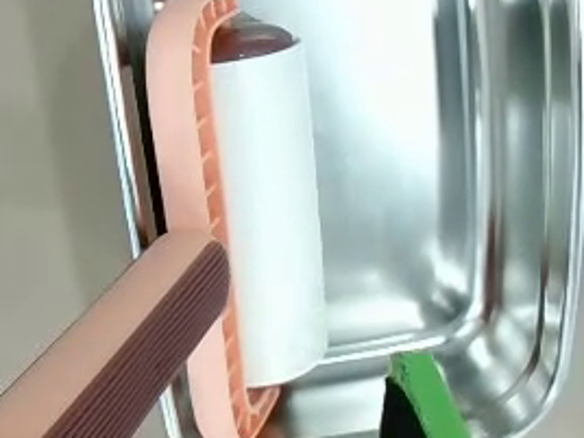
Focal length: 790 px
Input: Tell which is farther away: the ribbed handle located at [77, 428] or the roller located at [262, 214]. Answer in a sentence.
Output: The roller is further.
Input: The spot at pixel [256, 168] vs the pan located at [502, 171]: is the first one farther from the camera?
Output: no
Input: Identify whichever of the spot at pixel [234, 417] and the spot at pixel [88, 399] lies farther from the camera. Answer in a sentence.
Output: The spot at pixel [234, 417] is more distant.
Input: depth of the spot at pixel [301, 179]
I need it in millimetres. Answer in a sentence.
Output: It's roughly 223 mm from the lens.
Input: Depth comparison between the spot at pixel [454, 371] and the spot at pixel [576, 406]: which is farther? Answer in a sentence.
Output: The spot at pixel [576, 406], it's more distant.
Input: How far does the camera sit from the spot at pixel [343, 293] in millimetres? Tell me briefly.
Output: Around 282 mm.
